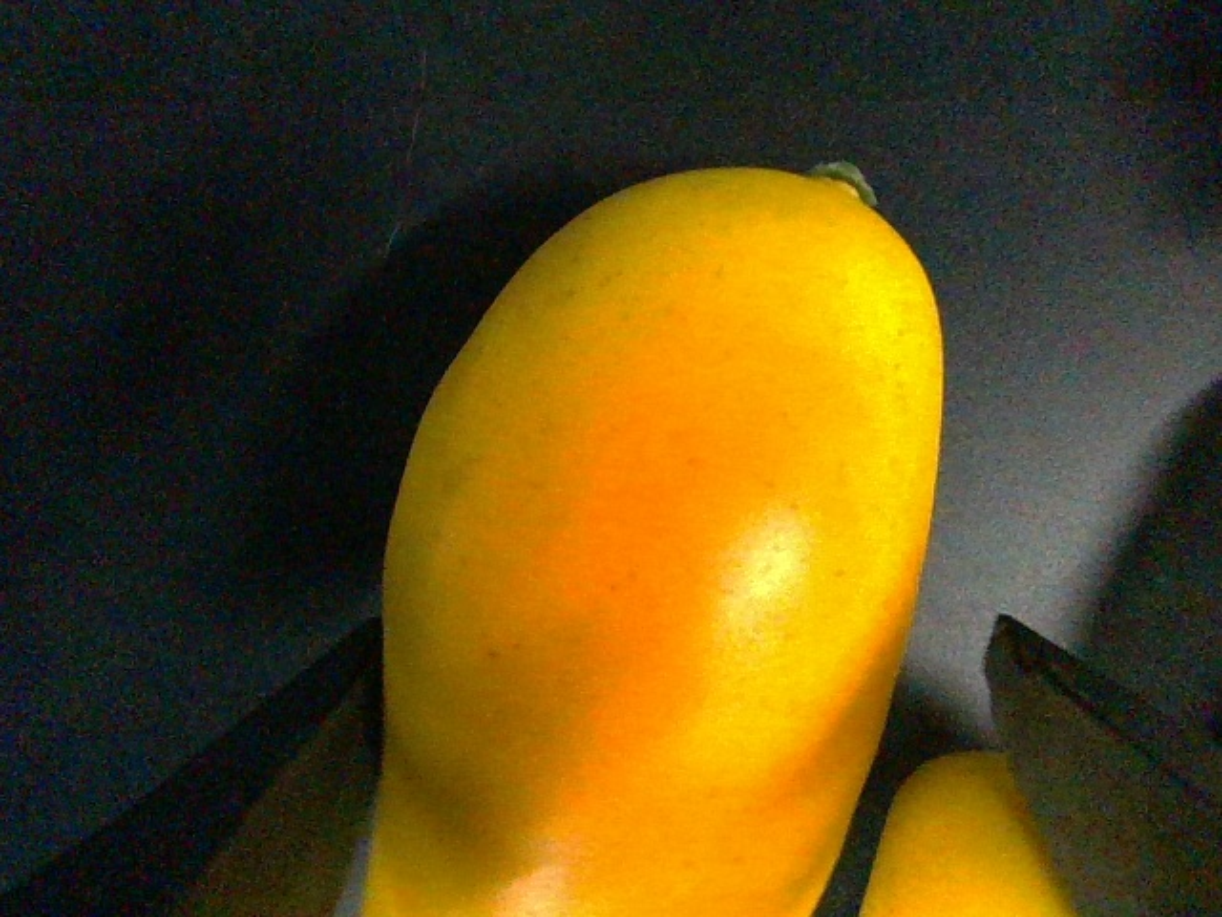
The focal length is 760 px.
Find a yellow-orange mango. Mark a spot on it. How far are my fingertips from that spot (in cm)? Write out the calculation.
Where the fingertips would meet: pixel (671, 638), depth ≈ 10.0 cm
Yellow-orange mango: pixel (669, 438), depth ≈ 6.6 cm
Forward = object depth - fingertip depth = 6.6 - 10.0 = -3.4 cm
Right of the fingertips ≈ -0.3 cm
Down from the fingertips ≈ -2.5 cm
Total distance = sqrt(forward^2 + right^2 + down^2) = sqrt((-3.4)^2 + (-0.3)^2 + (-2.5)^2) = 4.2 cm
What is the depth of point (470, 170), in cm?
11.1
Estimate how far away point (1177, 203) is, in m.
0.107
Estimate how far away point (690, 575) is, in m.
0.066
